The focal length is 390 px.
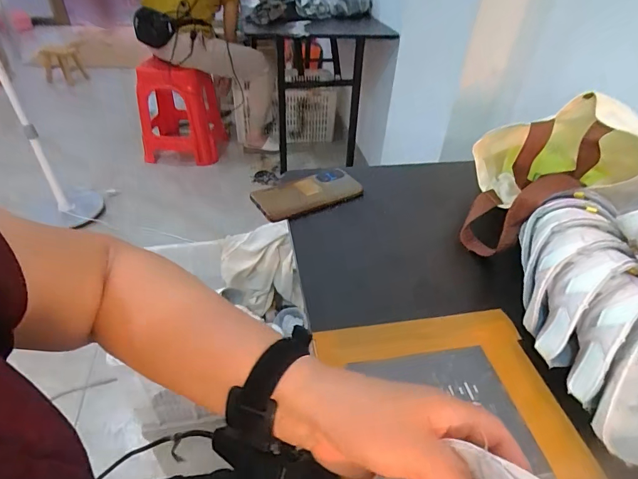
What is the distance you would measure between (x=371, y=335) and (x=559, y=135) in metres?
0.454

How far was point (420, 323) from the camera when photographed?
0.422 metres

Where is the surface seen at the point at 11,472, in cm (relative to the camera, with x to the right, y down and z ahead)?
(-15.5, 11.7, 19.7)

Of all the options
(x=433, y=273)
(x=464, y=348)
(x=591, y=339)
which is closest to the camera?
(x=591, y=339)

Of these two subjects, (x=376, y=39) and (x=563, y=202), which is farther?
(x=376, y=39)

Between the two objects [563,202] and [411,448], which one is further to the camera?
[563,202]

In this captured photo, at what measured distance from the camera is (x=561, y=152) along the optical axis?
632 mm

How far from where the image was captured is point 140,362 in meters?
0.304

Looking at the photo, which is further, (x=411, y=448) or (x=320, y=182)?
(x=320, y=182)

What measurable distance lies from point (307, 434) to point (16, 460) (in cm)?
15.6

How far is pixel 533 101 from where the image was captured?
1.035 m

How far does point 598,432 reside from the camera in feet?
1.073

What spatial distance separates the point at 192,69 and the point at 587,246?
1885 millimetres

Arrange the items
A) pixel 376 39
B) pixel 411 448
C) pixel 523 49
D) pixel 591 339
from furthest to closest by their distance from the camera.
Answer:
pixel 376 39
pixel 523 49
pixel 591 339
pixel 411 448

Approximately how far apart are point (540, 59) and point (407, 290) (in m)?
0.810

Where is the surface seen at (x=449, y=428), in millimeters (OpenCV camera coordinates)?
(82, 119, 246)

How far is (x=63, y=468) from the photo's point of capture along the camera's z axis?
0.221 metres

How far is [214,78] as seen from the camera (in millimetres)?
1938

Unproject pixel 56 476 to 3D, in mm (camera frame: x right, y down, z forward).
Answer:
(-145, 131, 216)

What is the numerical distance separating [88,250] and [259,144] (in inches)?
75.32

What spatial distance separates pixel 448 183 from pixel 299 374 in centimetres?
48.4

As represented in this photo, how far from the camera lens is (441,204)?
613 millimetres

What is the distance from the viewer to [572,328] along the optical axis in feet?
1.148
